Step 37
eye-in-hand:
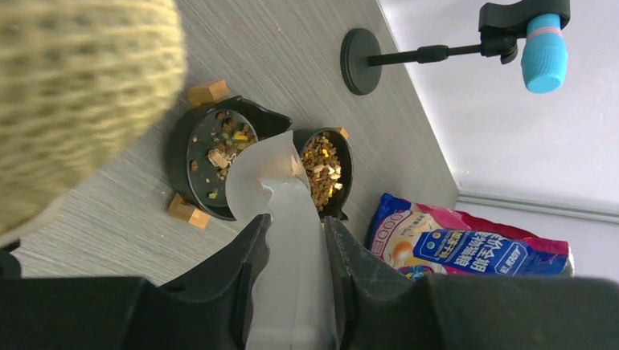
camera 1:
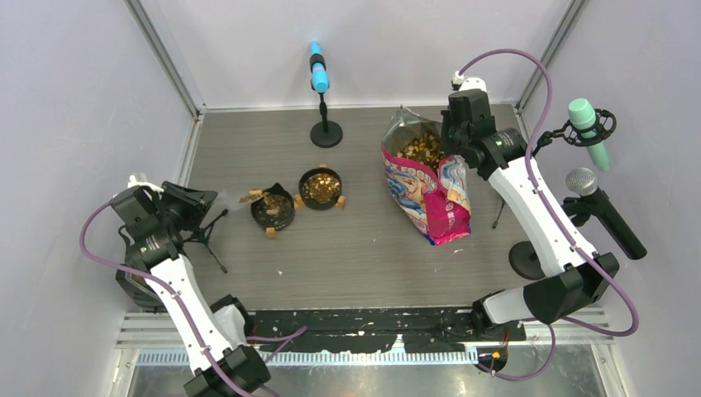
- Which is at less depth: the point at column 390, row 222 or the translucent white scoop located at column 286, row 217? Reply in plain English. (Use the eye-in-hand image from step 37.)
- the translucent white scoop located at column 286, row 217
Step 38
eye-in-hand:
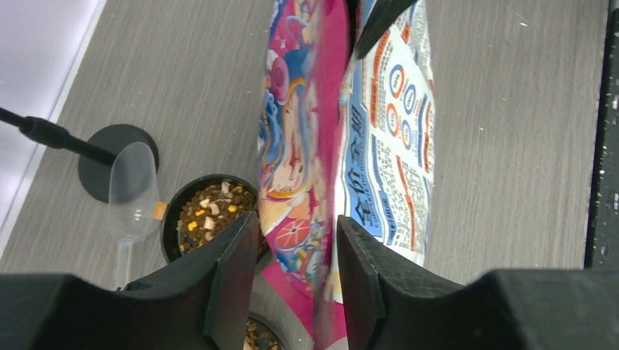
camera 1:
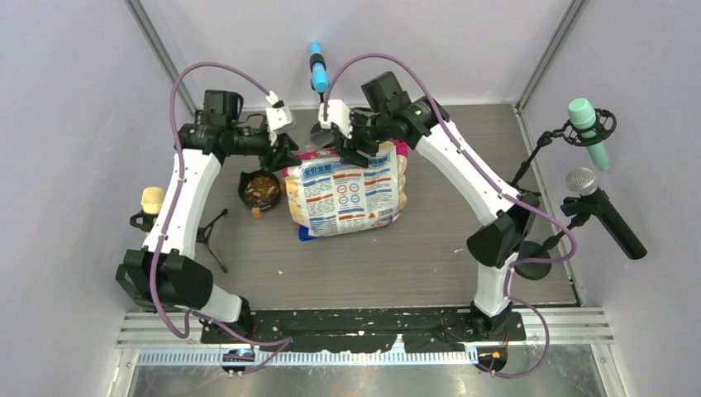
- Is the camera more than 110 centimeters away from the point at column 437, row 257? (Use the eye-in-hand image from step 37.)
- no
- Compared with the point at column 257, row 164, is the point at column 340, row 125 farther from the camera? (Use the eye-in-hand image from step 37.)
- yes
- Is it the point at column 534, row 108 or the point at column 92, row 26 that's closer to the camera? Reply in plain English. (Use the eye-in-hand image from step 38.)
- Looks like the point at column 534, row 108.
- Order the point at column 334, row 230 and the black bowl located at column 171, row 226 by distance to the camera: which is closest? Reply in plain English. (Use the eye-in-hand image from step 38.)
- the point at column 334, row 230
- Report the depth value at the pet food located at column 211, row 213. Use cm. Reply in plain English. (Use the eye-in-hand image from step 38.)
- The depth is 39.6 centimeters.
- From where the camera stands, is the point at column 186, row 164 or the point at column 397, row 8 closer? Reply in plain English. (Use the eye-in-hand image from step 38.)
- The point at column 397, row 8.
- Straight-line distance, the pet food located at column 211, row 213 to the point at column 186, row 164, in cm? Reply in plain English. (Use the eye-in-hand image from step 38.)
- The distance is about 10.1 centimeters.
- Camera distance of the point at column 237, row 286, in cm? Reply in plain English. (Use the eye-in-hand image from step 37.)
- Close to 7.4 centimeters.
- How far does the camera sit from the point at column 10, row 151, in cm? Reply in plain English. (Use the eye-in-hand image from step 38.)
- Around 46.5 centimeters.
